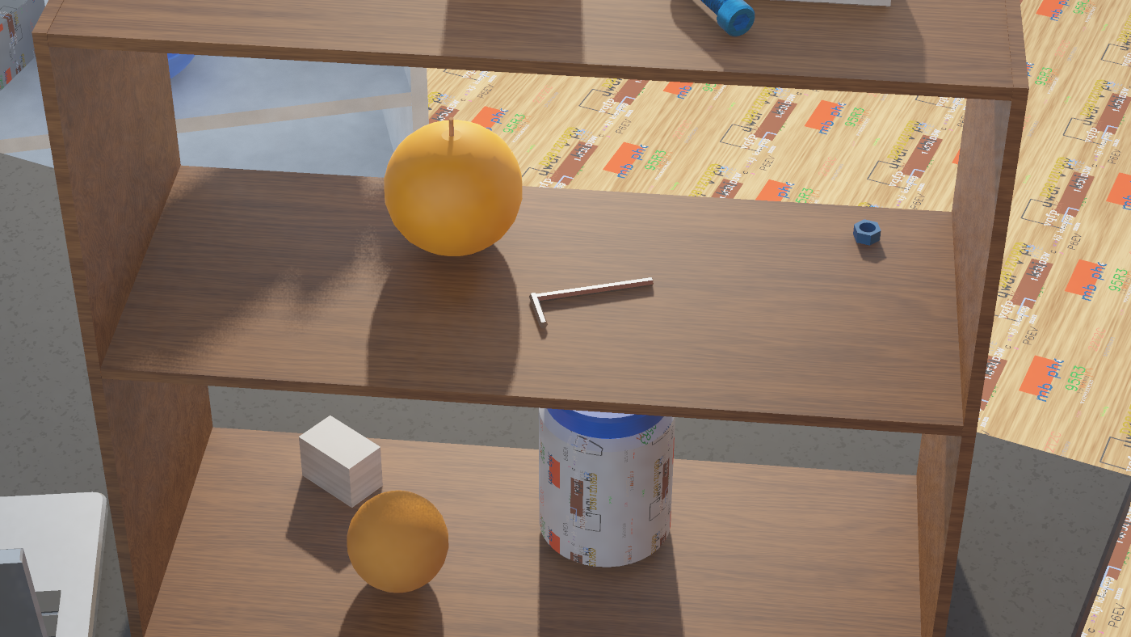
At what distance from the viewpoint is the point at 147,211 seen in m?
1.22

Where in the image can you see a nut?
[867,232]

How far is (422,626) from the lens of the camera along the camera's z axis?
1.28 meters

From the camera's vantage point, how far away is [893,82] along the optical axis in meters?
1.00

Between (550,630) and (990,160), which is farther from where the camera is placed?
(550,630)

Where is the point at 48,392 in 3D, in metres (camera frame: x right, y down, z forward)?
(-0.322, 0.046, 1.441)

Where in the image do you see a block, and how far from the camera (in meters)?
[341,461], 1.338 meters

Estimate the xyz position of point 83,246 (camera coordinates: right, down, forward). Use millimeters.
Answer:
(-230, -34, 1106)

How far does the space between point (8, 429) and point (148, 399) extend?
8.06 inches

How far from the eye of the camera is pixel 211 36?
1.03 metres

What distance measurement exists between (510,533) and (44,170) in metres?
0.50

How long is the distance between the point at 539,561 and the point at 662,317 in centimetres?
20.5

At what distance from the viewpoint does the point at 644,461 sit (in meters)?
1.26

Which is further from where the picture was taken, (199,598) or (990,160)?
(199,598)

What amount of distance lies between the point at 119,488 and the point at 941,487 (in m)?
0.43

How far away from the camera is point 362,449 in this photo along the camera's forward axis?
1346 mm

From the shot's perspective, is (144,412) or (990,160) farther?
(144,412)

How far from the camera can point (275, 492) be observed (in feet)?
4.47

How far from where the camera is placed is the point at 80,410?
4.686 feet
